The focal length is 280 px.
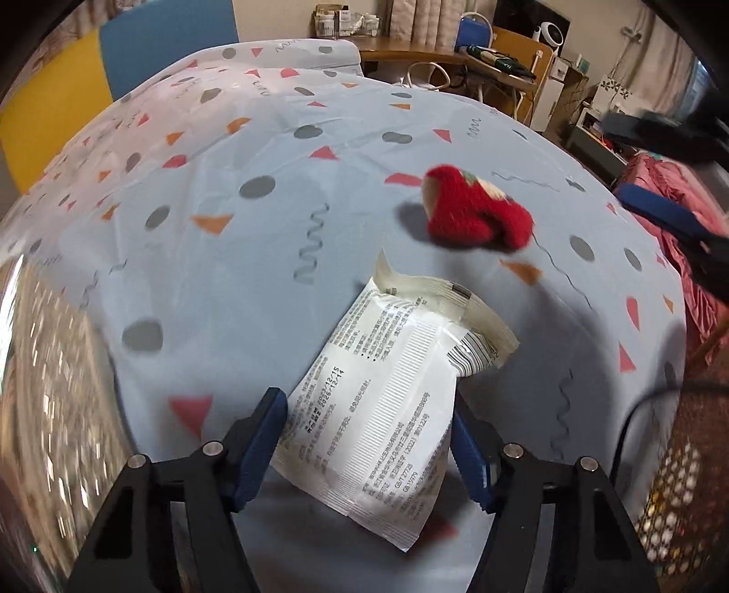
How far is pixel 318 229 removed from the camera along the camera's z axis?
0.599ft

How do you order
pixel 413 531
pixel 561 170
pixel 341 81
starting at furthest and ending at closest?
pixel 341 81 → pixel 561 170 → pixel 413 531

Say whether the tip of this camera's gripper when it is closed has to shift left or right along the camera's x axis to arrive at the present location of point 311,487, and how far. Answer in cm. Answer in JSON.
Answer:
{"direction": "left", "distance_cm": 2.2}

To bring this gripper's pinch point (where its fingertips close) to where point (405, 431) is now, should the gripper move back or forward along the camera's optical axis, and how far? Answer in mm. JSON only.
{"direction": "back", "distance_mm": 32}

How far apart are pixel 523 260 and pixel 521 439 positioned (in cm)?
12.7

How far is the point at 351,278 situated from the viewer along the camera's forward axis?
0.165 m

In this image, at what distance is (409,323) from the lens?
11.4 cm

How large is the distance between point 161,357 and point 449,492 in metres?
0.172

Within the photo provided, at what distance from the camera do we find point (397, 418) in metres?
0.101

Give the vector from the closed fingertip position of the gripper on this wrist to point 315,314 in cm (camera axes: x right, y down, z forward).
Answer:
(-2.6, -3.7, 2.2)

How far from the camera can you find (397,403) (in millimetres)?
103

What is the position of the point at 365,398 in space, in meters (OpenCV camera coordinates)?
(0.001, 0.031, 0.107)

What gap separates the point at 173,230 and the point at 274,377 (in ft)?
0.496

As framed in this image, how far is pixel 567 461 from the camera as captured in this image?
11.3 cm

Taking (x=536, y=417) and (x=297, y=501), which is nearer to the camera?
(x=297, y=501)

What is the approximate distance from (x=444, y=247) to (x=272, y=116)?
24.5 cm

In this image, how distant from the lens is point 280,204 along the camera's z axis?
0.634 feet

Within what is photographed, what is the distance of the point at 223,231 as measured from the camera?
0.178m

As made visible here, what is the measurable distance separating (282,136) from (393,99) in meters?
0.198

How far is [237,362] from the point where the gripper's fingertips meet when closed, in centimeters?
6.7

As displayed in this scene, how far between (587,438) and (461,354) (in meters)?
0.115

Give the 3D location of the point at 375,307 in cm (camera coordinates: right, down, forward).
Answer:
(0.6, -0.5, 12.2)

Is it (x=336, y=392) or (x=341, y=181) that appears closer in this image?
(x=336, y=392)

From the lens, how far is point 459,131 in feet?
0.898

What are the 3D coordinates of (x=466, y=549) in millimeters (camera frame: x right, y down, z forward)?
(51, 112, 94)

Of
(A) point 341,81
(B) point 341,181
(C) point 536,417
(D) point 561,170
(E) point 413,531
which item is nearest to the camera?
(E) point 413,531
